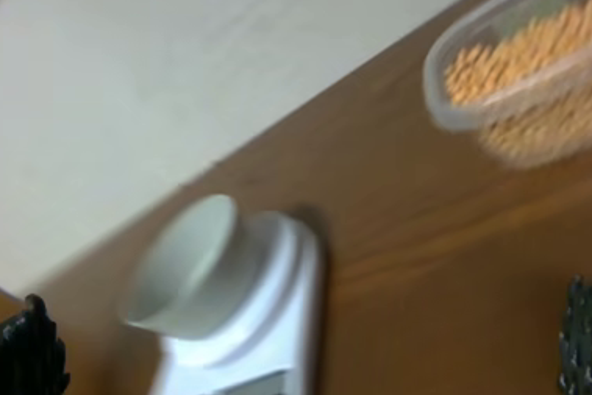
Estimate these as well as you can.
Input: In gripper terms, how much left/right and up/down until the tool tip points at the scale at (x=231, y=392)? In centimeters, please.
Output: 4.5 centimetres to the left and 20.7 centimetres down
Input: By how much should the gripper move forward to bring its tips level with the scale? In centimeters, please.
Output: 17.1 centimetres
